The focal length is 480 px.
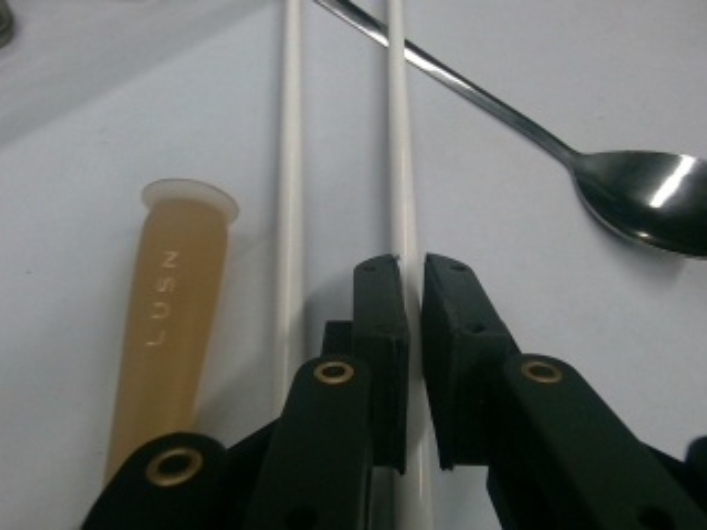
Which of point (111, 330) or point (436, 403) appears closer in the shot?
point (436, 403)

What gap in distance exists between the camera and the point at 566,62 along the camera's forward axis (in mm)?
166

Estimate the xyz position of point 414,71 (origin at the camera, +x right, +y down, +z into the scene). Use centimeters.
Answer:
(2.0, -6.3, 15.5)

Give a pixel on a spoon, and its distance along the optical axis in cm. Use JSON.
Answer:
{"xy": [670, 199], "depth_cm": 12.9}

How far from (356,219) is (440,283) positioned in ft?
0.154

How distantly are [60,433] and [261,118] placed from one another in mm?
93

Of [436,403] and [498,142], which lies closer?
[436,403]

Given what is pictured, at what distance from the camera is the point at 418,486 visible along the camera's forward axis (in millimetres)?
88

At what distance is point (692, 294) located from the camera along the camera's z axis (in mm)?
131

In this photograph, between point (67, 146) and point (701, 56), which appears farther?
point (701, 56)

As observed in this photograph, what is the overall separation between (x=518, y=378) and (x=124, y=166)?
11.2cm

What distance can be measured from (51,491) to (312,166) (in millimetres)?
95

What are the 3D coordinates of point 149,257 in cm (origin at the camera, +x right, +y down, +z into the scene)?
(-4.2, -0.2, 10.0)

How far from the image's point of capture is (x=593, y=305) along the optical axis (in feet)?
0.412

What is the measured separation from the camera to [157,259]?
100 mm

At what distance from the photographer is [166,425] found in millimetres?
90

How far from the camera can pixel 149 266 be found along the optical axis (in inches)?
3.90

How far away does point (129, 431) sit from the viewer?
3.45 inches
